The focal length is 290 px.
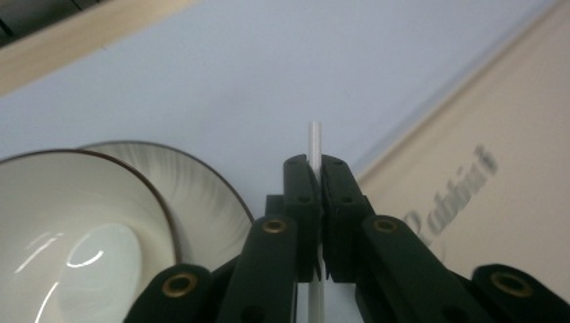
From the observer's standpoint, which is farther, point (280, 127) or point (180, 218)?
point (280, 127)

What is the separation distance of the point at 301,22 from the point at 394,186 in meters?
0.175

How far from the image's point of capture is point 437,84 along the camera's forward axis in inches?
9.10

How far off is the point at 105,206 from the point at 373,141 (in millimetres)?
169

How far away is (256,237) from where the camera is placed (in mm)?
68

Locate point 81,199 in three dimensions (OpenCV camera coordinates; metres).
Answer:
(-0.098, 0.018, 0.139)

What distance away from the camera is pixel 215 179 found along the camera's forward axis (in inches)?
6.34

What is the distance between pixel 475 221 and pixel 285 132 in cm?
13.4

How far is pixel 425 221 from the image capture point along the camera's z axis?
0.580ft

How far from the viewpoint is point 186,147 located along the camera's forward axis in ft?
0.682

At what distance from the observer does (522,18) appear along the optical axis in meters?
0.265

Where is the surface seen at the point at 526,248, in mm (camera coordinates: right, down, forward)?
(140, 51, 168)

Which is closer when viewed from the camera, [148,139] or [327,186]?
[327,186]

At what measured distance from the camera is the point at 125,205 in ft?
0.466

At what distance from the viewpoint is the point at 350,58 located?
246mm

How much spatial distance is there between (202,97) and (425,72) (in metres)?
0.182

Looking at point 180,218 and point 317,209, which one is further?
point 180,218
